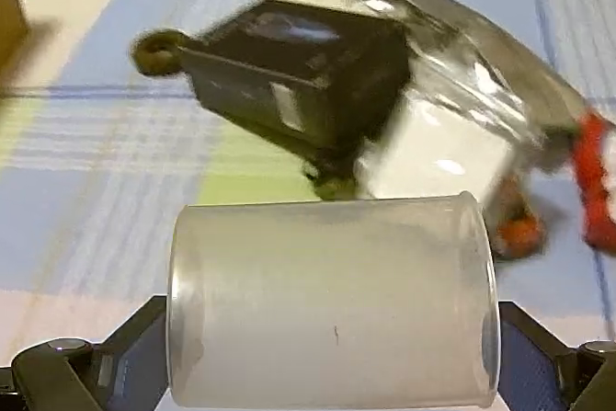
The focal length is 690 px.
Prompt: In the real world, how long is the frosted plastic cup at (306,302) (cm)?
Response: 6 centimeters

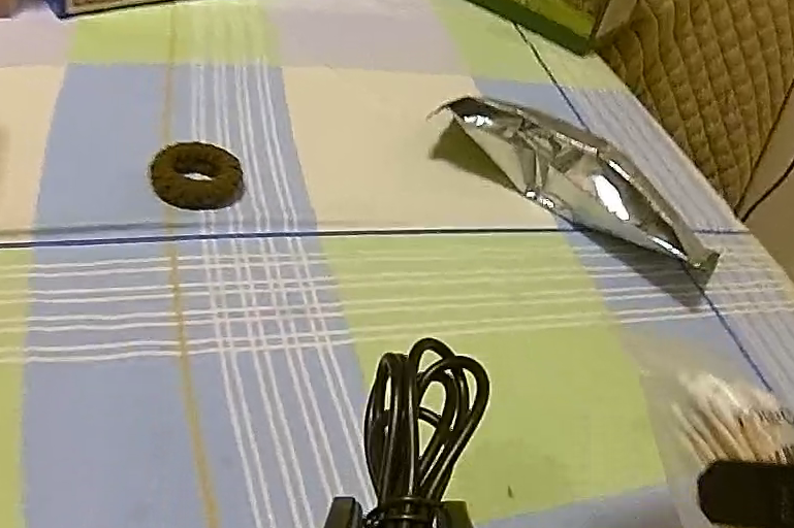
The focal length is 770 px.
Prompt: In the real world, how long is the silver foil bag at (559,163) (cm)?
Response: 17 centimeters

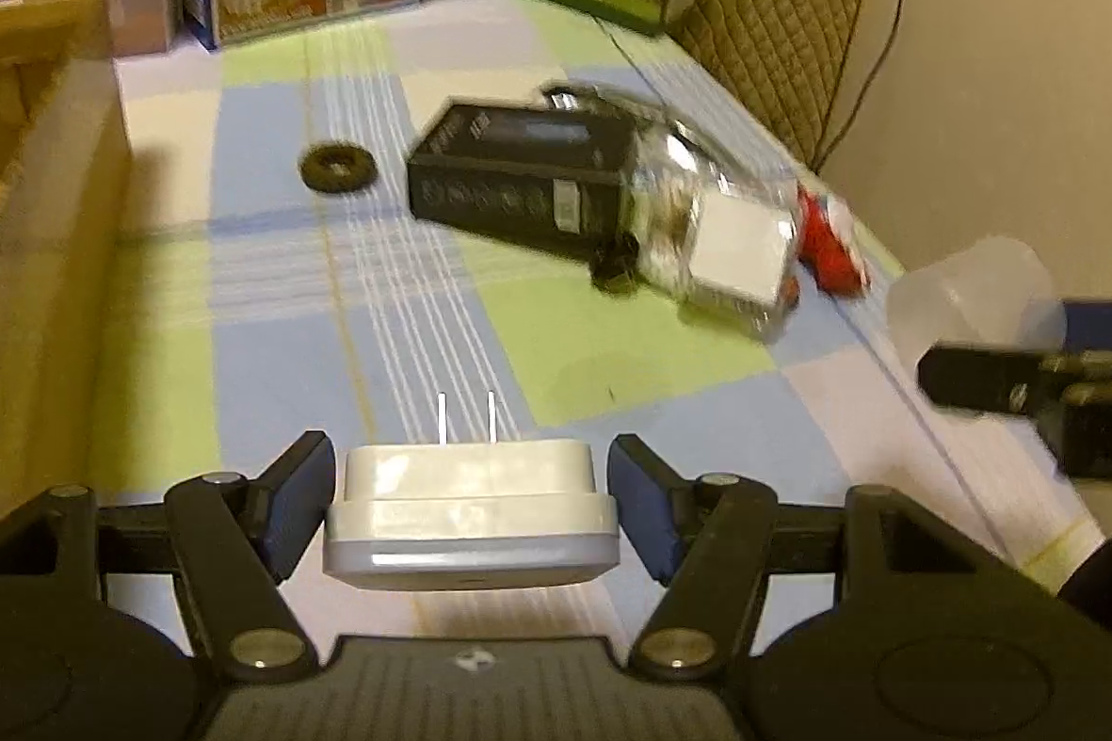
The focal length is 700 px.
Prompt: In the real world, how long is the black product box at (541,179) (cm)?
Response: 12 centimeters

